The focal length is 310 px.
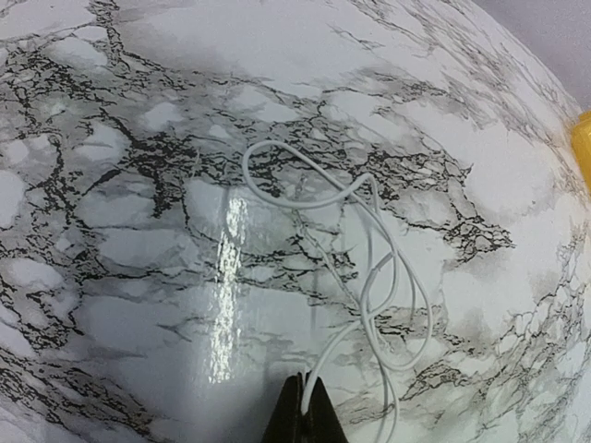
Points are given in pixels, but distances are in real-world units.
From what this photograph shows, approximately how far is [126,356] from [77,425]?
1.23 inches

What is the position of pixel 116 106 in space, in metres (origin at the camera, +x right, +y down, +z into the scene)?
(-0.069, -0.045, 0.097)

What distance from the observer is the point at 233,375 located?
9.1 cm

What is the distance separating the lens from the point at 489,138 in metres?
0.182

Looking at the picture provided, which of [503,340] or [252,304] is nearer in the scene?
[252,304]

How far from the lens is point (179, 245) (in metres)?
0.095

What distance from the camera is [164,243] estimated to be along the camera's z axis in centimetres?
9.4

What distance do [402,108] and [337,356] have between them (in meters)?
0.126

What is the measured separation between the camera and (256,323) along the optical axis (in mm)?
98

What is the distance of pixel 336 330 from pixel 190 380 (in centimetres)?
5.3

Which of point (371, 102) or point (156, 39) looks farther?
point (371, 102)

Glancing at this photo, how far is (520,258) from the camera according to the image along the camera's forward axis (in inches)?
6.44

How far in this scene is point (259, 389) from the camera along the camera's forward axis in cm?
9.3

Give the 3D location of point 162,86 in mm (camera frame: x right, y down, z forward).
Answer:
(-55, -56, 106)

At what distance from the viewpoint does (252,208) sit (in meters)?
0.108

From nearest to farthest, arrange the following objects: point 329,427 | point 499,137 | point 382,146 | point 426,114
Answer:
point 329,427, point 382,146, point 426,114, point 499,137

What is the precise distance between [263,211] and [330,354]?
2.21 inches

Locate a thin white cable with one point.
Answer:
[382, 225]
